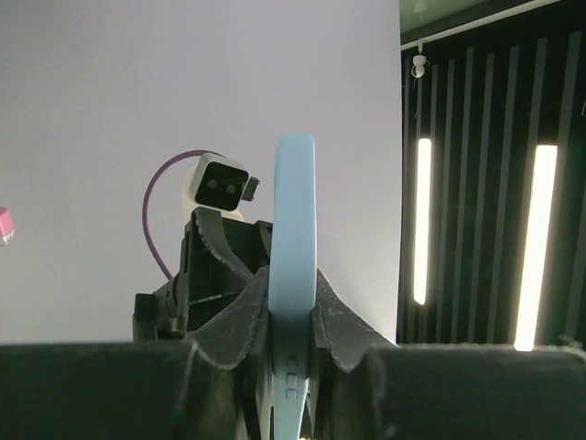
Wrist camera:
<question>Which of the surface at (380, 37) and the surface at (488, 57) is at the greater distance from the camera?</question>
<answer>surface at (488, 57)</answer>
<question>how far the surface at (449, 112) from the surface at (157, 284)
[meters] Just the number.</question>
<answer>2.14</answer>
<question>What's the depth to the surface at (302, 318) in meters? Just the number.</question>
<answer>0.10</answer>
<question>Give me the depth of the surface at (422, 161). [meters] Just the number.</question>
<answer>2.72</answer>
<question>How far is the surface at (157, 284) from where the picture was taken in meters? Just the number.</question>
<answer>0.86</answer>
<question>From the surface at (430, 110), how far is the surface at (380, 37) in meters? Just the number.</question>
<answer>1.87</answer>
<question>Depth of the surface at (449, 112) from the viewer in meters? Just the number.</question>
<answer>2.40</answer>
